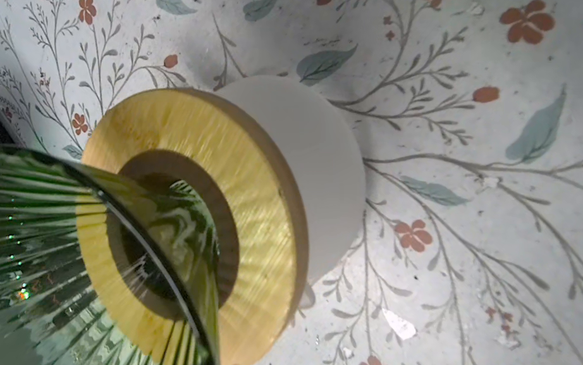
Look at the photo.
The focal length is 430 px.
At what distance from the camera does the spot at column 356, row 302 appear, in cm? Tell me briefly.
The spot at column 356, row 302 is at a depth of 23.5 cm.
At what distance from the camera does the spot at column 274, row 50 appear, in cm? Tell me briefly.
The spot at column 274, row 50 is at a depth of 22.5 cm.
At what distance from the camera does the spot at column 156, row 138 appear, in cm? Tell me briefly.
The spot at column 156, row 138 is at a depth of 14.3 cm.
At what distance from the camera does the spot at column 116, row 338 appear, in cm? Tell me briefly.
The spot at column 116, row 338 is at a depth of 14.9 cm.
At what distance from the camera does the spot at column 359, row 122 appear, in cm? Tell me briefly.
The spot at column 359, row 122 is at a depth of 21.7 cm.
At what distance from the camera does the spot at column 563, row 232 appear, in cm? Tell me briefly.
The spot at column 563, row 232 is at a depth of 19.5 cm.
